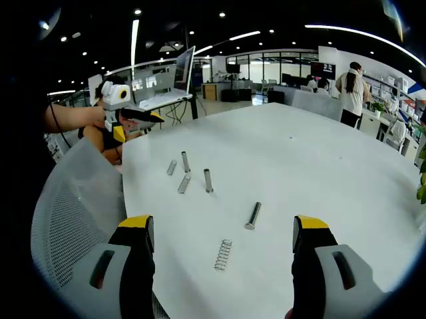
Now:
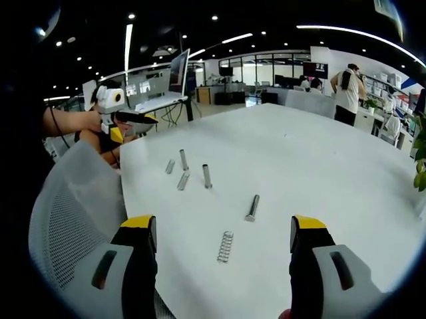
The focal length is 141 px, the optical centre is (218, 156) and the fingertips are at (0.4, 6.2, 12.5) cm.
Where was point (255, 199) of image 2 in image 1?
[256, 206]
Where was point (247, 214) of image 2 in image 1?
[247, 223]
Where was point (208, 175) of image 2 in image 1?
[209, 179]
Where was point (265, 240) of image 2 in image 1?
[264, 249]
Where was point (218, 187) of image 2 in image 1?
[220, 191]
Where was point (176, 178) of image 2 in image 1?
[177, 180]
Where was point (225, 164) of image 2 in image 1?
[227, 167]
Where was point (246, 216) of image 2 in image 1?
[246, 225]
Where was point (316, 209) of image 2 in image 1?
[317, 216]
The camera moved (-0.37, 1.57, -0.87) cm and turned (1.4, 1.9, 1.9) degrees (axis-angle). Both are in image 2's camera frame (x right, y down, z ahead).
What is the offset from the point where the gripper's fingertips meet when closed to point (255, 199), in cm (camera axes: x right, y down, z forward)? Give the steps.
In image 1: (256, 206)
Lens distortion: small
Without the rotation = (256, 206) rotated by (-1.4, -1.9, -1.9) degrees = (253, 208)
Disparity in y = 208 − 199 = 9 px, too small to triangulate
Depth ≈ 25.9 cm
Right of the camera ≈ 7.1 cm
Down from the camera ≈ 8.3 cm
From the fingertips = (right, down, depth) − fingertips = (7.1, 8.3, 25.9) − (0.4, 6.2, 12.5) = (6.7, 2.1, 13.4) cm
If I closed now, would that point be between the fingertips? no
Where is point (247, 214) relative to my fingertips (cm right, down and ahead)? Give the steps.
In image 1: (247, 223)
Lens distortion: too large to triangulate
Depth ≈ 22.9 cm
Right of the camera ≈ 5.1 cm
Down from the camera ≈ 10.3 cm
From the fingertips = (right, down, depth) − fingertips = (5.1, 10.3, 22.9) − (0.4, 6.2, 12.5) = (4.7, 4.1, 10.4) cm
If I closed now, would that point be between the fingertips? no
